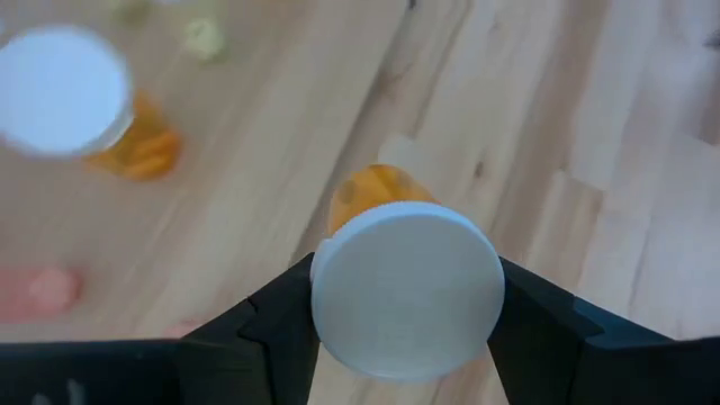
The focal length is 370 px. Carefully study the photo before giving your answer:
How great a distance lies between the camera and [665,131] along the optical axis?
0.296 metres

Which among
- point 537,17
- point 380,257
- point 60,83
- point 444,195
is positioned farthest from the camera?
point 537,17

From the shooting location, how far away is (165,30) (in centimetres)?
20.1

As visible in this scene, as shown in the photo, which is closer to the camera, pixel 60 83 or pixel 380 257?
pixel 380 257

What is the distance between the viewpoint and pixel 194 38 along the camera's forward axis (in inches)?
7.88

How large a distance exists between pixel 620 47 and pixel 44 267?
42.3 centimetres

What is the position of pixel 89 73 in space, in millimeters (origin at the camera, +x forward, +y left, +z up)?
(127, 96, 47)

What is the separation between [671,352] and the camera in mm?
43

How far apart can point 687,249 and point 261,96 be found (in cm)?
33.8

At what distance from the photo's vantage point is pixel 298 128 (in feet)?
0.676

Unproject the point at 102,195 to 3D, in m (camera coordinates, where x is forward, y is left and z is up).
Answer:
(0.185, 0.133, 0.006)

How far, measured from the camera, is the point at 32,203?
179mm

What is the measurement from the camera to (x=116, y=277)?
0.595 ft

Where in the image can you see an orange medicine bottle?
[377, 192]

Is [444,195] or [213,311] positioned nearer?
[213,311]

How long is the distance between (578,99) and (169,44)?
293mm

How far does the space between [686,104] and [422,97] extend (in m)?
0.230

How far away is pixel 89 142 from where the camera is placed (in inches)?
4.92
